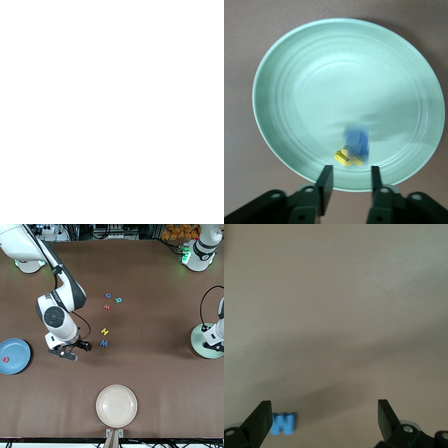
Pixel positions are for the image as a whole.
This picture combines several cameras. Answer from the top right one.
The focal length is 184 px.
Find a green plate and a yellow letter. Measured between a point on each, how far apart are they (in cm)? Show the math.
Green plate: pixel (305, 91), depth ≈ 20.4 cm
Yellow letter: pixel (347, 158), depth ≈ 23.3 cm
Gap across the image ≈ 9.3 cm
Depth gap = 23.3 - 20.4 = 2.9 cm
Distance = sqrt(gap across the image^2 + depth gap^2) = sqrt(9.3^2 + 2.9^2) = 9.7 cm
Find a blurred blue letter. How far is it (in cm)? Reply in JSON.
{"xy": [357, 140], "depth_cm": 22.3}
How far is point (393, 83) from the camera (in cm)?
18.7
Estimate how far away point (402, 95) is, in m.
0.19
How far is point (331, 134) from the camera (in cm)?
22.6
